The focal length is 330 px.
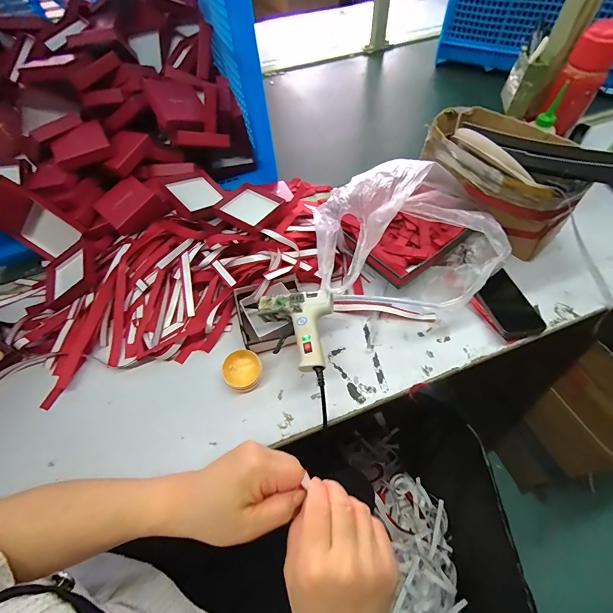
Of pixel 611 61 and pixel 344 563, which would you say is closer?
pixel 344 563

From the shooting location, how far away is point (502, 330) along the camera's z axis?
0.48 metres

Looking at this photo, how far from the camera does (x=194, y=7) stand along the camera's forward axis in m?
0.75

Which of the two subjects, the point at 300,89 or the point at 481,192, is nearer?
the point at 481,192

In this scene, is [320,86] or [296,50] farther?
[296,50]

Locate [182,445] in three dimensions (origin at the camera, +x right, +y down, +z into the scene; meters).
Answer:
(-0.160, 0.179, 0.423)

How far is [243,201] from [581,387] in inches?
30.65

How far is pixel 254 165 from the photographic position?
0.70m

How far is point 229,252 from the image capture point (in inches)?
22.03

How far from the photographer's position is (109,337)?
512mm

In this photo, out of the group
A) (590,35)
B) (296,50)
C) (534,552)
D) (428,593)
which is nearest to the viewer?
(590,35)

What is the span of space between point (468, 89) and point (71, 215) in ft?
3.75

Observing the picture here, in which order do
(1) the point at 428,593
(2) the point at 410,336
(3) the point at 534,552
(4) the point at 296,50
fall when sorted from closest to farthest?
(2) the point at 410,336 → (1) the point at 428,593 → (3) the point at 534,552 → (4) the point at 296,50

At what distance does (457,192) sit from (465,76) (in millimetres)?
736

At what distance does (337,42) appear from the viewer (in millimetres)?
1346

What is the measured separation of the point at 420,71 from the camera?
1117 millimetres

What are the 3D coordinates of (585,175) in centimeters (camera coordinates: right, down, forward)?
(37.0, -17.4, 43.5)

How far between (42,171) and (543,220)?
86.0 centimetres

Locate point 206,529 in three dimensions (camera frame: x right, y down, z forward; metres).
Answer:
(-0.075, 0.167, 0.245)

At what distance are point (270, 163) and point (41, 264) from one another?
18.71 inches

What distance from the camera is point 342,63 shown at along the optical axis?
1.03m

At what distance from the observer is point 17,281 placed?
1.941 ft

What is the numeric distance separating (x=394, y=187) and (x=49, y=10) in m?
0.88
